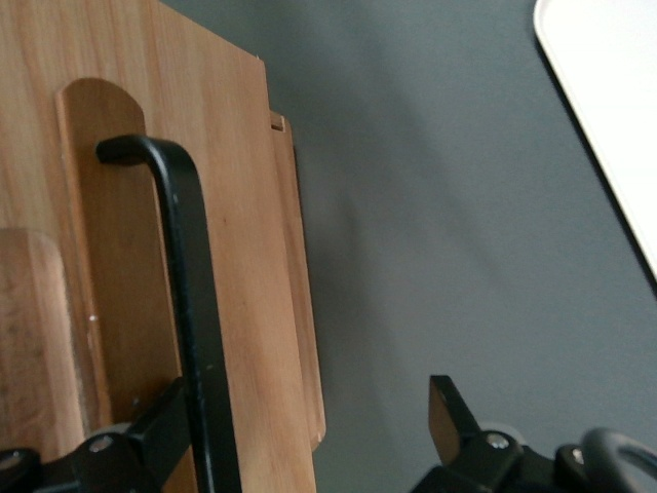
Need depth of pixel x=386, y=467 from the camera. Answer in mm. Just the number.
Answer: 397
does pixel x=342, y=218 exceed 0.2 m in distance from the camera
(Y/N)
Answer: Y
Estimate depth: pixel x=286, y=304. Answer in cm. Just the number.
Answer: 23.6
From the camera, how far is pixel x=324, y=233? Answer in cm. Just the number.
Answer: 40.0
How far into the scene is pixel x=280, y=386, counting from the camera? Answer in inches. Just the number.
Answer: 8.7
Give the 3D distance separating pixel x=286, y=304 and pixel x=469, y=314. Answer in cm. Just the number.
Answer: 18.6
